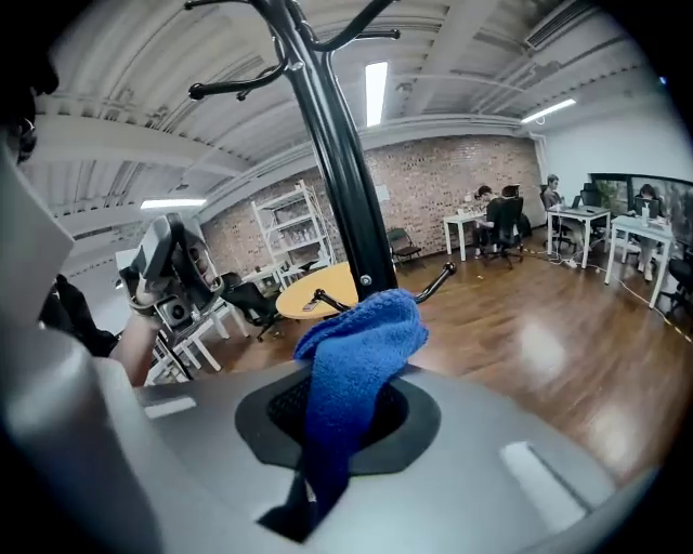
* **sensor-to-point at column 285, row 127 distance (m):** 2.10
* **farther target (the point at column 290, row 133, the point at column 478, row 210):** point at column 478, row 210
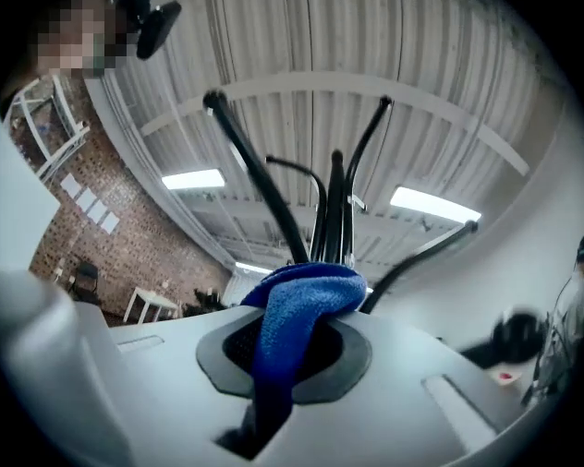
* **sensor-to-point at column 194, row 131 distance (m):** 1.46
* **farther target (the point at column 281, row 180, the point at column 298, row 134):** point at column 281, row 180
